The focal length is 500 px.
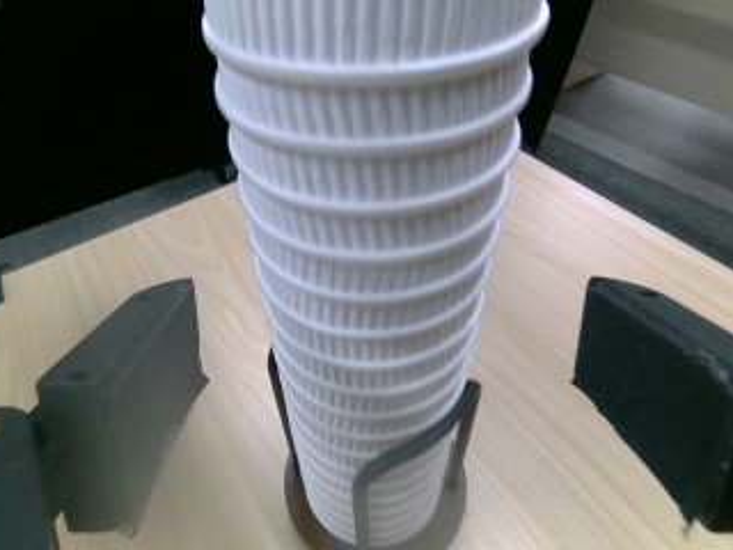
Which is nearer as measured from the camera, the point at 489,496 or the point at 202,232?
the point at 489,496

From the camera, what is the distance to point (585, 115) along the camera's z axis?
1852 millimetres

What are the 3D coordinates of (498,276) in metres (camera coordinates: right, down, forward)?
(0.110, 0.001, 0.424)

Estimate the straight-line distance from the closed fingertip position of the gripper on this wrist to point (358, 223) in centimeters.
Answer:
1.9

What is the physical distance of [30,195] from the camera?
4.104ft

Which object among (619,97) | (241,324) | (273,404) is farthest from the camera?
(619,97)

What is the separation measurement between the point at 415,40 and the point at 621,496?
1.006 ft

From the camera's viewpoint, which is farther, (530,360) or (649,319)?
(530,360)

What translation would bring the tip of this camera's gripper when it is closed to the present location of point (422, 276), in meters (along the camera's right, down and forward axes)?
(0.011, -0.006, 0.017)

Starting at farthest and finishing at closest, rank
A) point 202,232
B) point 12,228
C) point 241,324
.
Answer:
point 12,228, point 202,232, point 241,324

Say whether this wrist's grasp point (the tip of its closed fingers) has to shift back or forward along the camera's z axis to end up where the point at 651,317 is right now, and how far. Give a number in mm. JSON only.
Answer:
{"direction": "back", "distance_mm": 31}

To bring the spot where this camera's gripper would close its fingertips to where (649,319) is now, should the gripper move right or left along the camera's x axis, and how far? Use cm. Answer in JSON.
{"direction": "right", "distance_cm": 4.2}

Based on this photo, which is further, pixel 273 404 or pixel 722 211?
pixel 722 211

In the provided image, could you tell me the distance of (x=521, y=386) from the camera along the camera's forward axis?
0.351 m

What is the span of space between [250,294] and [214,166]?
1.225 m

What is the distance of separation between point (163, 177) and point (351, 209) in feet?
4.928

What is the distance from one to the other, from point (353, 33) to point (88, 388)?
0.232 ft

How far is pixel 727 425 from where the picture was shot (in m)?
0.068

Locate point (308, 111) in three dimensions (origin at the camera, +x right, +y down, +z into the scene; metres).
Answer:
(-0.012, -0.032, 0.097)

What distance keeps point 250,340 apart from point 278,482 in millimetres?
114

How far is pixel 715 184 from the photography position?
1.557 m

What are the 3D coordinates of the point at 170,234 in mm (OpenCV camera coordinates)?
(-188, -39, 470)

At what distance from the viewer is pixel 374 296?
0.131 metres

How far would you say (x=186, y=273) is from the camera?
17.08 inches

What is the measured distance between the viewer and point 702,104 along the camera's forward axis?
55.84 inches

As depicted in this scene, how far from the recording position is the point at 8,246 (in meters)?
1.369

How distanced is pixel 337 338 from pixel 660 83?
1670mm
